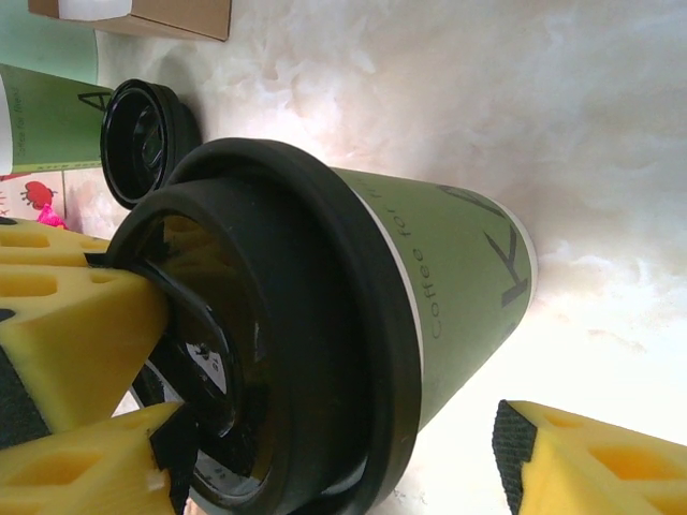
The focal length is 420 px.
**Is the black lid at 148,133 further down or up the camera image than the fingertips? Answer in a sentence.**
The black lid at 148,133 is further up in the camera image.

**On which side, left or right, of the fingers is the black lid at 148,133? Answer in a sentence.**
Relative to my fingers, the black lid at 148,133 is on my left.

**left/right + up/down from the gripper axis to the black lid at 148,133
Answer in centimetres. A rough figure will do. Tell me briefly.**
The gripper should go 14 centimetres left and 2 centimetres up.

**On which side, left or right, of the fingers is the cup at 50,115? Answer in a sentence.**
Relative to my fingers, the cup at 50,115 is on my left.

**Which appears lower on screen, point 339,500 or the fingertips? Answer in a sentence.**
In the image, point 339,500 appears lower than the fingertips.

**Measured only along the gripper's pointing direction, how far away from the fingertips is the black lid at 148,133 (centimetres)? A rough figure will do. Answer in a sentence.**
Along the gripper's pointing direction, the black lid at 148,133 lies ahead of the fingertips by 25 centimetres.

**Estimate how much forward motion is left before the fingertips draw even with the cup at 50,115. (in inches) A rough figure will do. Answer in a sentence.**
The gripper's remaining advance to be level with the cup at 50,115 is 10 inches.

